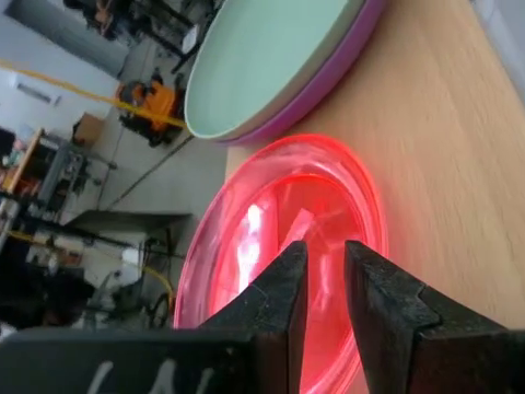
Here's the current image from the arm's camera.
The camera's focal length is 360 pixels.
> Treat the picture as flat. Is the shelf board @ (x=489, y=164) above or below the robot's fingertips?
Above
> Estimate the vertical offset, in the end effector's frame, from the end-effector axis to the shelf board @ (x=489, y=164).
Up by 2.5 cm
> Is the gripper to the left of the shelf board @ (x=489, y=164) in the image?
Yep
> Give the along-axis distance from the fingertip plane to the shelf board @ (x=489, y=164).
About 2.3 cm
